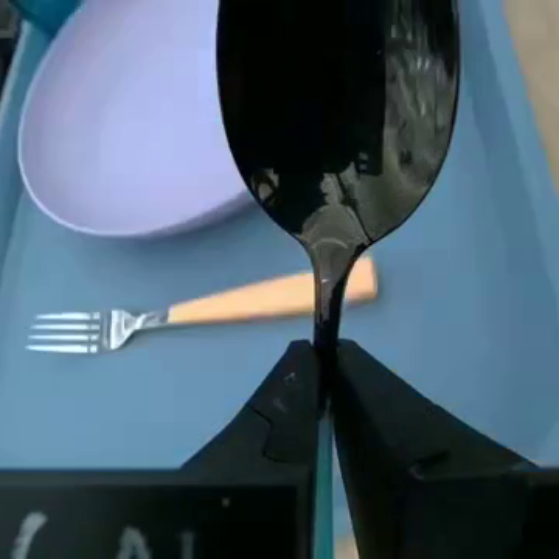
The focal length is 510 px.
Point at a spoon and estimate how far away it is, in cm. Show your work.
Location: (337, 140)
Endpoints: (241, 176), (437, 176)
Size in pixels = 437 - 241 = 196 px
Real size: about 3.7 cm
Depth = focal length * real size / size in pixels = 510 * 3.7 / 196 = 9.6 cm
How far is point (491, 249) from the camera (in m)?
0.22
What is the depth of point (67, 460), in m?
0.27
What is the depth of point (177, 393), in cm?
26.2
